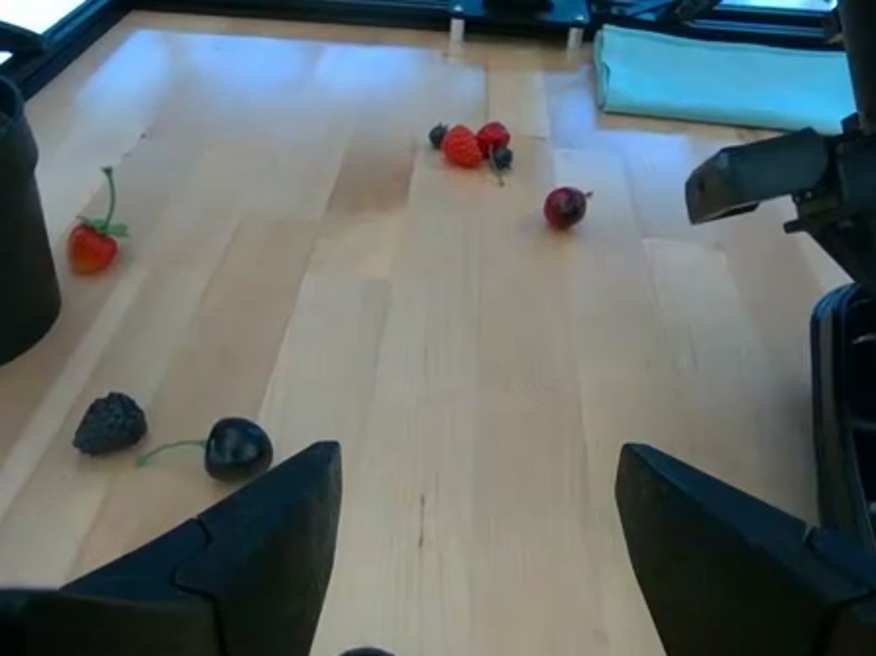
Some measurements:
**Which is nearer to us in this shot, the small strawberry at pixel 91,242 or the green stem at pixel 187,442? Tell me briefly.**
The green stem.

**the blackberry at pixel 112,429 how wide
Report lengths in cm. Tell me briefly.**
It's about 2.6 centimetres across.

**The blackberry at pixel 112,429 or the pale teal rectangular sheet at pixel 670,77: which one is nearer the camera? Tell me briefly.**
The nearer one is the blackberry.

